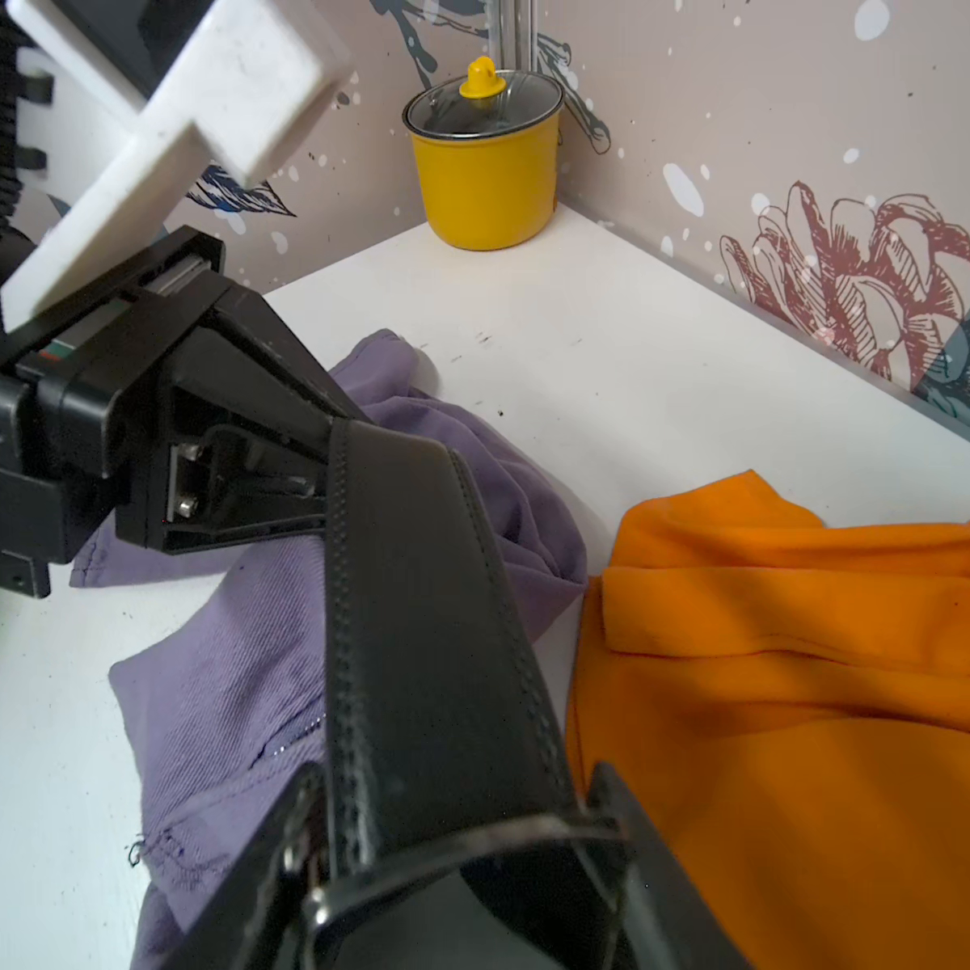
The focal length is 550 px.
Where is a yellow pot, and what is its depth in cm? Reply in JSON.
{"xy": [478, 123], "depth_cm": 55.1}
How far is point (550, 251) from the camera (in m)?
0.619
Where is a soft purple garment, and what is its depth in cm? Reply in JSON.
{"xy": [220, 695], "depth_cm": 18.1}
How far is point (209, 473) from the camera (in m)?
0.159
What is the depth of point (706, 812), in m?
0.253
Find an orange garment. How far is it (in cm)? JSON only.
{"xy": [915, 725], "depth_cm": 25.5}
